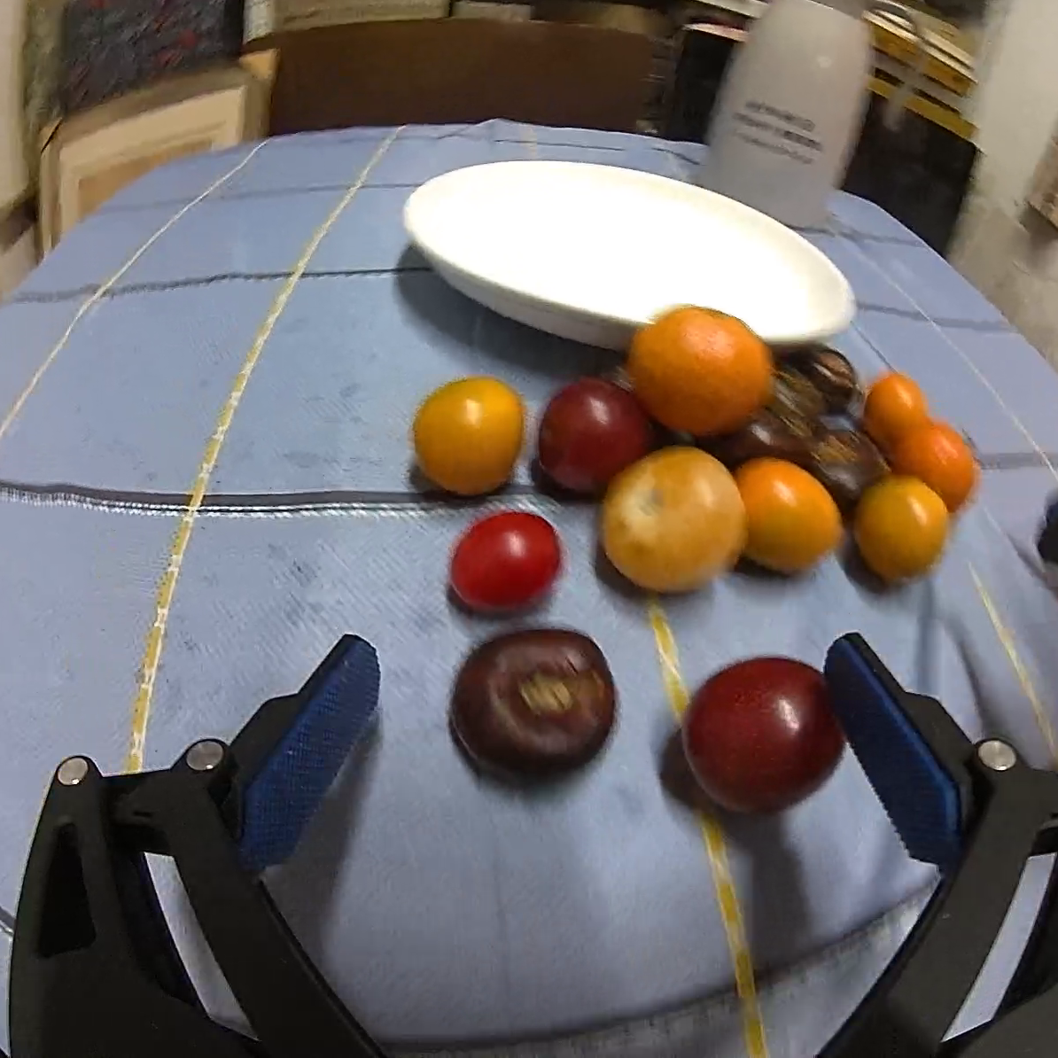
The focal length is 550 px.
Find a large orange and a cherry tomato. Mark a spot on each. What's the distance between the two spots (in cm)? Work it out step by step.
Large orange: pixel (698, 368), depth ≈ 15.8 cm
Cherry tomato: pixel (507, 560), depth ≈ 13.8 cm
Difference across the image ≈ 7.6 cm
Depth difference = 15.8 - 13.8 = 2.0 cm
Total distance = √(difference across the image² + depth difference²) = √(7.6² + 2.0²) = 7.9 cm
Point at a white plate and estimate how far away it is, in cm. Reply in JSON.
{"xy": [580, 252], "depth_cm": 31.1}
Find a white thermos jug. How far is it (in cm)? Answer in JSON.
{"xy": [787, 120], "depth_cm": 38.6}
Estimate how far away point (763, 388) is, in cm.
16.7
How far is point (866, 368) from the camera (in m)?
0.293
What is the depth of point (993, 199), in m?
1.134
